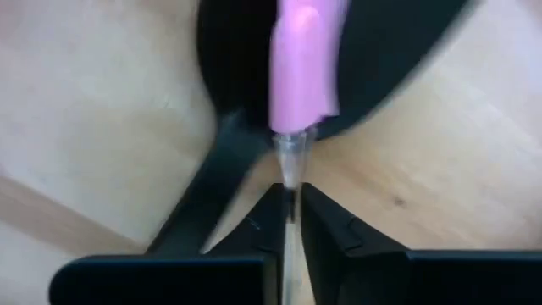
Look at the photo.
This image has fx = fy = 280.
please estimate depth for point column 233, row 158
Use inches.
4.1
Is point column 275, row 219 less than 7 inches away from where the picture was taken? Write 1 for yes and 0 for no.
1
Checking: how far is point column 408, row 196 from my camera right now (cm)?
11.8
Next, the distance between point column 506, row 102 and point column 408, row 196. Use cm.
5.4
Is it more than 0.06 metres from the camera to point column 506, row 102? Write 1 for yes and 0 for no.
1
